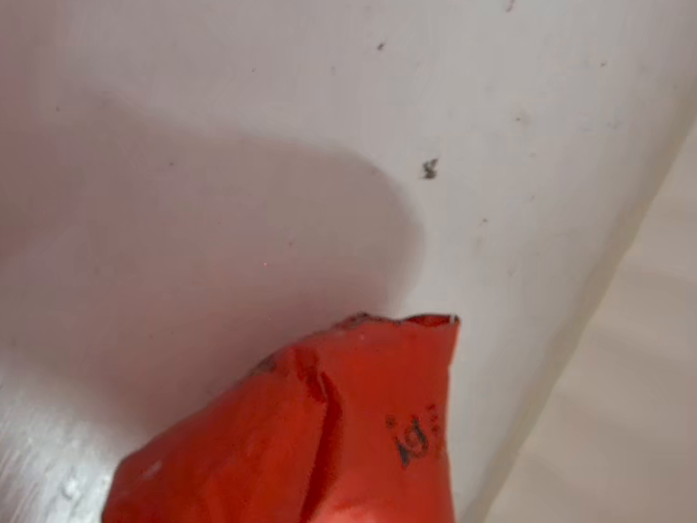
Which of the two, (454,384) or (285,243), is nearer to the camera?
(285,243)

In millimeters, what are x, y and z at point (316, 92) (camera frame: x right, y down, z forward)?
(-7, -29, 114)

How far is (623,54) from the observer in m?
0.147

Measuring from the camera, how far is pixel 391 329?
0.371ft

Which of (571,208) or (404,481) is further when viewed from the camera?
(571,208)

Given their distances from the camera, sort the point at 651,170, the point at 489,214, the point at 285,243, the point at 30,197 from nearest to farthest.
the point at 30,197, the point at 285,243, the point at 489,214, the point at 651,170

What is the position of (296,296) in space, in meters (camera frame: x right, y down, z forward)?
(-0.011, 0.006, 0.122)

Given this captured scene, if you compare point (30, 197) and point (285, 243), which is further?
point (285, 243)

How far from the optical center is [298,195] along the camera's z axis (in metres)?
0.117

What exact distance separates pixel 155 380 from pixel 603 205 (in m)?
0.107

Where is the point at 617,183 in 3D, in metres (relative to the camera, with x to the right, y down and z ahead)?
(0.059, -0.017, 0.156)

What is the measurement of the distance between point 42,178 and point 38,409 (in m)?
0.038

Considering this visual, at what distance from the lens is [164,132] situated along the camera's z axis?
0.333 feet

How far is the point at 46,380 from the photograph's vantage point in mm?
102

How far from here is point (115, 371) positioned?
0.354ft

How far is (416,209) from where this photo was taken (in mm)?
131

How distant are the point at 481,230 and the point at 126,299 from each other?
7.5 cm

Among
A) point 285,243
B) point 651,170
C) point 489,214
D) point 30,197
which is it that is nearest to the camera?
point 30,197

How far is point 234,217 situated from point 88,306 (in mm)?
30

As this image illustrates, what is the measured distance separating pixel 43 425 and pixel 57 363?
1.1 centimetres

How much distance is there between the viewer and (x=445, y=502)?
0.375ft

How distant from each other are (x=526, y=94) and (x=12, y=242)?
10.3 centimetres

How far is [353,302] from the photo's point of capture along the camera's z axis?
5.08 inches
